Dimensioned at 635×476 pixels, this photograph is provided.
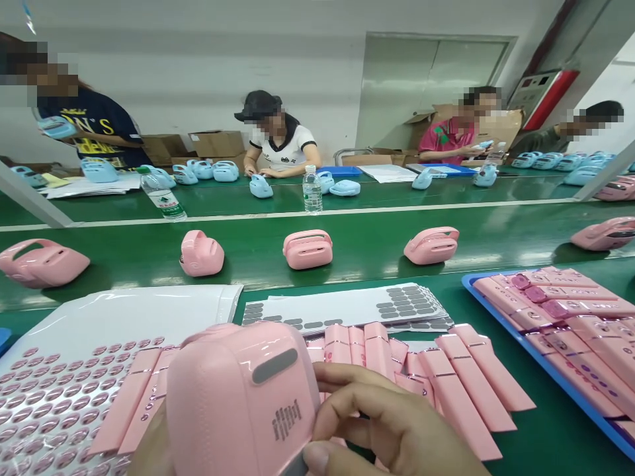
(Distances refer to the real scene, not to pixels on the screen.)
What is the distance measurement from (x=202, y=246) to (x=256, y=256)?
13.8cm

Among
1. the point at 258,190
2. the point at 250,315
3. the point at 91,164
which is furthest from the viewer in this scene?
the point at 91,164

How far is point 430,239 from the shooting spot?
18.02 inches

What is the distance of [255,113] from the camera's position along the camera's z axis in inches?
41.05

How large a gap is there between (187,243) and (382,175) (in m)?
1.108

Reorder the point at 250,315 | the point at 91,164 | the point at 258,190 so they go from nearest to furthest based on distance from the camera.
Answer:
the point at 250,315, the point at 258,190, the point at 91,164

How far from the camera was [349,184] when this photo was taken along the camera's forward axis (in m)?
0.887

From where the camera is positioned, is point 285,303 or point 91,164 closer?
point 285,303

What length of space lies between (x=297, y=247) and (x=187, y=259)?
22.7 cm

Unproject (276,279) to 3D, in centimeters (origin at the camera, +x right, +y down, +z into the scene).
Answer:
(-9.5, 12.9, 47.9)

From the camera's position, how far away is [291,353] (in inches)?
4.98

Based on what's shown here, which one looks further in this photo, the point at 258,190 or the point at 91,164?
the point at 91,164

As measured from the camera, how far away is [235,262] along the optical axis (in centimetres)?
53.2

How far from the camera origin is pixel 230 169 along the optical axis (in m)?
1.114

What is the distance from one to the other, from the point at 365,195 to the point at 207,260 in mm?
755

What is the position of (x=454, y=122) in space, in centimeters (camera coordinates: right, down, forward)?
(78.2, -87.8, 116.3)

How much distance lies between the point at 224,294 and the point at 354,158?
74.28 inches

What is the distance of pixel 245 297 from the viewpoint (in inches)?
16.69

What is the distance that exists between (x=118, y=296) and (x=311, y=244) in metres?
0.395

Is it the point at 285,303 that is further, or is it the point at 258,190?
the point at 258,190

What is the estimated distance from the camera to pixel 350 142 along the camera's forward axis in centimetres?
292.5

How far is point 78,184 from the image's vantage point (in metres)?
1.023

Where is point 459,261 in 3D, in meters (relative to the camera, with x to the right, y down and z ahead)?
(0.371, 0.081, 0.521)
